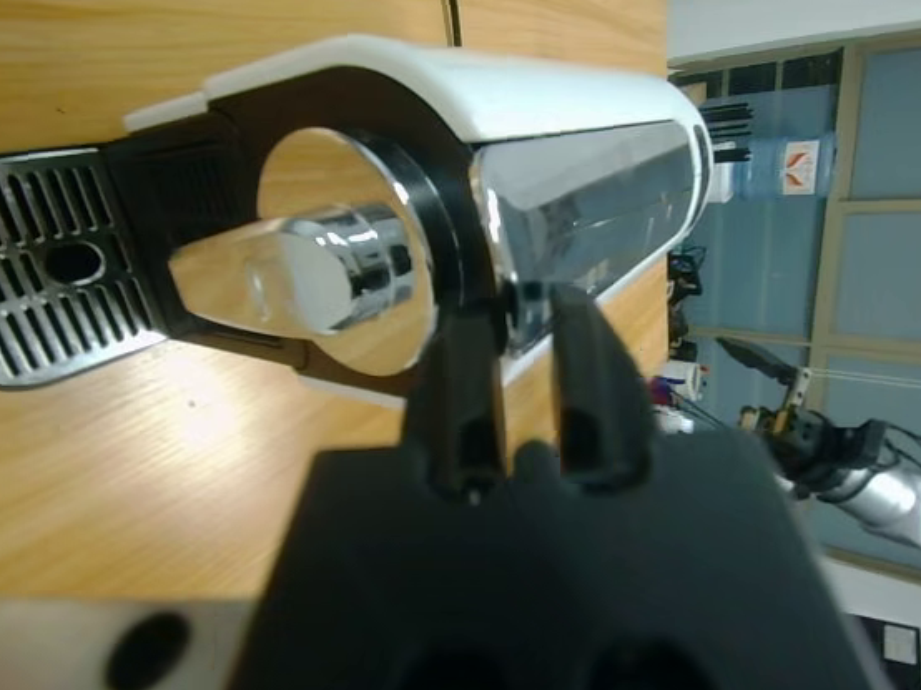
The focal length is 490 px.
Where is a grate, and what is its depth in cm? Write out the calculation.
Location: (62, 306)
Edge pixels: (44, 154), (70, 373)
Size in pixels = sqrt((70 - 44)^2 + (373 - 154)^2) = 221 px
Actual size: about 8.4 cm
Depth = focal length * actual size / size in pixels = 490 * 8.4 / 221 = 18.6 cm
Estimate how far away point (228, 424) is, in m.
0.278
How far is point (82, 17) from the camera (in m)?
0.202
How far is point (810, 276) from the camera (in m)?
2.241
